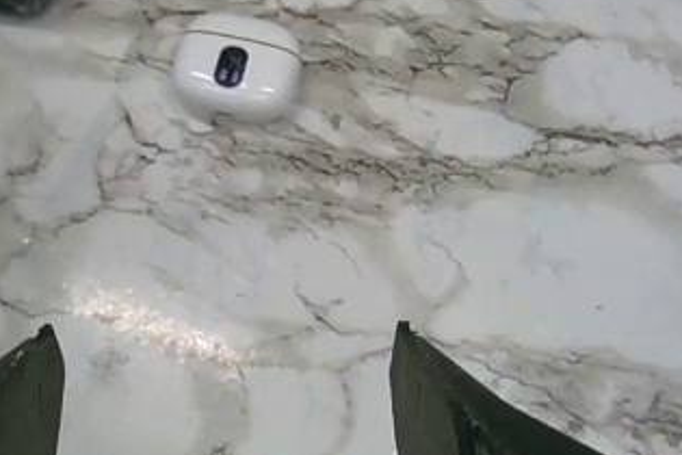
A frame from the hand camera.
> To pick up the white charging case, how wide is it across?
a. 243 millimeters
b. 521 millimeters
c. 113 millimeters
d. 53 millimeters
d
> So how far away from us is the white charging case in this picture?
a. 170 millimeters
b. 355 millimeters
c. 1551 millimeters
d. 742 millimeters
b
